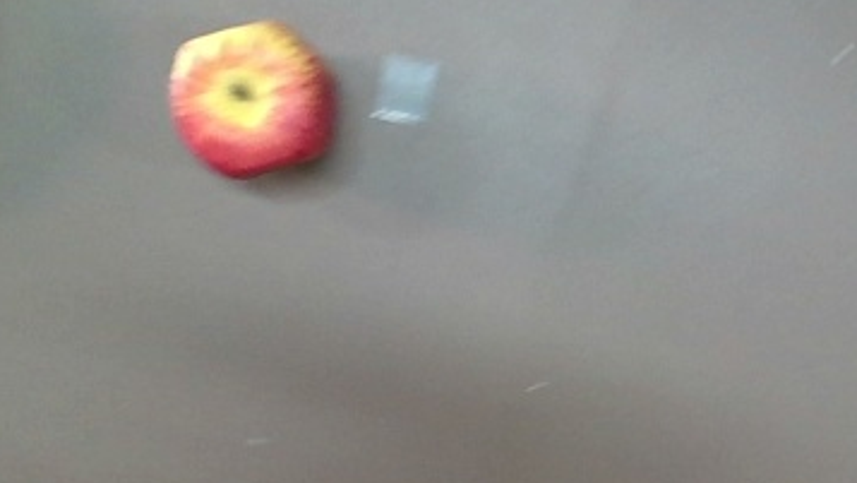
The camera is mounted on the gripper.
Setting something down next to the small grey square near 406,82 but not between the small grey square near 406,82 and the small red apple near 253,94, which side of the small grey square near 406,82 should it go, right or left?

Right

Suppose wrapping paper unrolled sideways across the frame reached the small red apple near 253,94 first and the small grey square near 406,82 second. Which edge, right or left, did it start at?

Left

